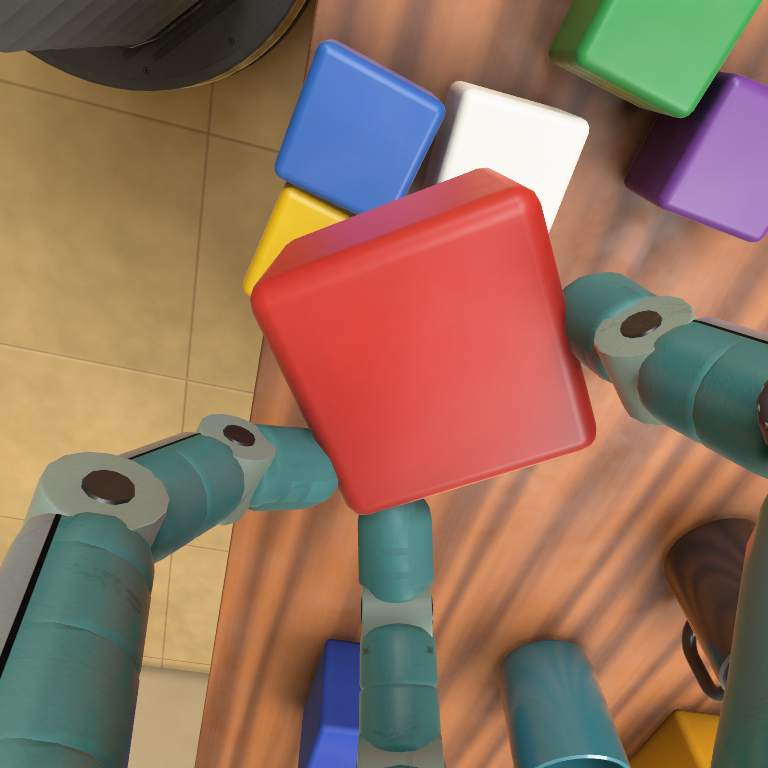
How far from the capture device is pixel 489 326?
0.11 meters

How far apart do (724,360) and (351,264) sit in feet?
0.21

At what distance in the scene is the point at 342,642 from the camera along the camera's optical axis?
19.95 inches

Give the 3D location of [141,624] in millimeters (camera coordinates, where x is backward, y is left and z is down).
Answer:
(-70, 29, 29)

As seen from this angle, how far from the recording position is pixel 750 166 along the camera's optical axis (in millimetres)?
261

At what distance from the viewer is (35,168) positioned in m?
1.10

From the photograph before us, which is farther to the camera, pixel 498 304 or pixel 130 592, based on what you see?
pixel 498 304

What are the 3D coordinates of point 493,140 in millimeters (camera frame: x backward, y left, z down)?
(-253, -48, -107)

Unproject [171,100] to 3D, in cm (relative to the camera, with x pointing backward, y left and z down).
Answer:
(-104.8, 38.6, -51.5)

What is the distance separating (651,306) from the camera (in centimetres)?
9.9

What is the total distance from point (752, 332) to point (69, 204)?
130.0cm

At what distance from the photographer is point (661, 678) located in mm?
553

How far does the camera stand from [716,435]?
8.0 cm

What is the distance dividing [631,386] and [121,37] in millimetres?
785

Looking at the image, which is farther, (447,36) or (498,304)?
(447,36)

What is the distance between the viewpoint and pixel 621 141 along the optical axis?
0.30 m

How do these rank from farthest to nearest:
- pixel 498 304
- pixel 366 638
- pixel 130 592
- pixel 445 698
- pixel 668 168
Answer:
1. pixel 445 698
2. pixel 668 168
3. pixel 366 638
4. pixel 498 304
5. pixel 130 592

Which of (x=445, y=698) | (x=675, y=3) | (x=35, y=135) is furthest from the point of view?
(x=35, y=135)

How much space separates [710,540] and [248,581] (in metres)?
0.36

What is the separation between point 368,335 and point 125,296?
126.9cm

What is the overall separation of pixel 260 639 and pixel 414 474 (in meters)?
0.45

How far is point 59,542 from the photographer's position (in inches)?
2.77
